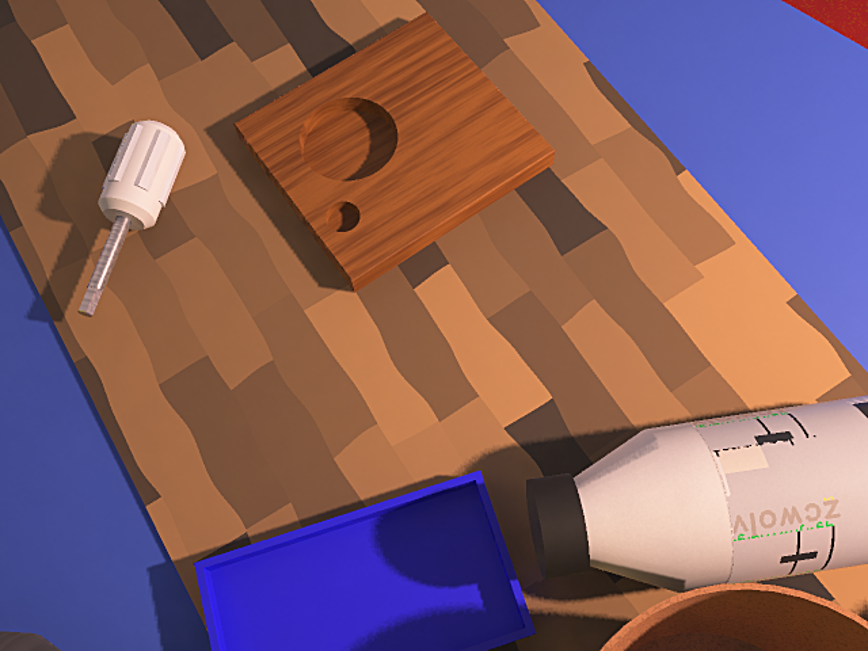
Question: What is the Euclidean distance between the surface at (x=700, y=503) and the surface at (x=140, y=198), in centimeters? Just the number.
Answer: 22

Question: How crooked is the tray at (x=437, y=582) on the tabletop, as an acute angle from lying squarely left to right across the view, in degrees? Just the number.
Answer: 18

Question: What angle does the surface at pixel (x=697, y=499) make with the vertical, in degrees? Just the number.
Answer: 84

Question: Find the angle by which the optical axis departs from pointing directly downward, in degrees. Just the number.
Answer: 22

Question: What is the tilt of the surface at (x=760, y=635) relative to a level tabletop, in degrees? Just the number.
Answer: 78

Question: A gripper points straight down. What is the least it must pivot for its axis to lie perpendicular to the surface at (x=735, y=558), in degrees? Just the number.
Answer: 49

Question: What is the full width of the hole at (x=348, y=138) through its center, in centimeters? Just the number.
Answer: 4

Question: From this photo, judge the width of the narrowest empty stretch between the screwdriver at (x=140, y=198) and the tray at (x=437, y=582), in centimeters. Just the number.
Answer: 10

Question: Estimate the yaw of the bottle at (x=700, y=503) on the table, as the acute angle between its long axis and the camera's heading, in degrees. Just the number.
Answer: 86

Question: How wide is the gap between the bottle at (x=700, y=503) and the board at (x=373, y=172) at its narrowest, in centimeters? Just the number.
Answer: 10

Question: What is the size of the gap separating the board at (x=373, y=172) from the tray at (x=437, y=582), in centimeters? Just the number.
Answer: 8

